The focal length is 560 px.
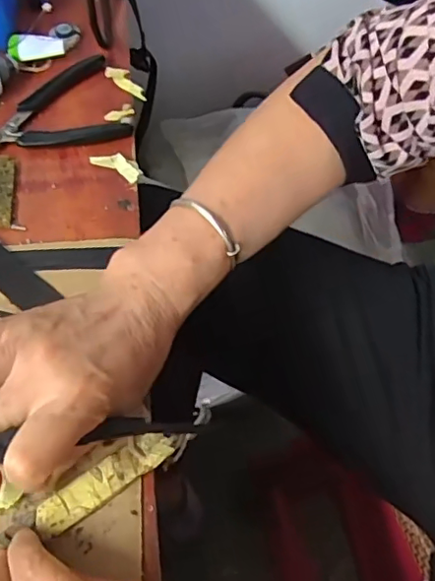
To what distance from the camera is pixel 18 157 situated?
0.40 meters

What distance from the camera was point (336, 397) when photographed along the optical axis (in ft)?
1.68

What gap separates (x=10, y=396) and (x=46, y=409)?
21 mm

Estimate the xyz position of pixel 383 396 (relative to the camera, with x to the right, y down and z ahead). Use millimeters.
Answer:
(142, 93, 503)

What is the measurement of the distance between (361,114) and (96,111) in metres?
0.20

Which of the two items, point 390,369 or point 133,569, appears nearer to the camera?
point 133,569

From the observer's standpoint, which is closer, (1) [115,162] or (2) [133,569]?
(2) [133,569]

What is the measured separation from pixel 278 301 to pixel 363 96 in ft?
0.74

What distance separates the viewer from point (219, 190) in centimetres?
32.6

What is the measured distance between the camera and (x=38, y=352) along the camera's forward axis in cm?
25.2

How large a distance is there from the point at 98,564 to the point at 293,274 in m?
0.31

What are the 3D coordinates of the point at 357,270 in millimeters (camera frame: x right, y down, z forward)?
(121, -17, 508)

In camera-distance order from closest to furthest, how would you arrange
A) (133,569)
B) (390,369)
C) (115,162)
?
1. (133,569)
2. (115,162)
3. (390,369)

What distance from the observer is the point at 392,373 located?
0.50 meters

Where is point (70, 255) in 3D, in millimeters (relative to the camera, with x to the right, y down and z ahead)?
(-98, -23, 362)

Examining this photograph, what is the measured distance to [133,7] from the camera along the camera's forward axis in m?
0.53

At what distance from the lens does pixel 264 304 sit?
52.2cm

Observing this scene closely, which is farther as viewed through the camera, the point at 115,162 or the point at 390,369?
the point at 390,369

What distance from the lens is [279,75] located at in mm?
879

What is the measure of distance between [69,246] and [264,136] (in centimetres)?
14.3

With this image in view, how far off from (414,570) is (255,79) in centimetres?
69.1

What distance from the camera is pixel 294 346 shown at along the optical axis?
52.2 cm

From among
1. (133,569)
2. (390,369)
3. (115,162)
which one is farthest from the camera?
(390,369)
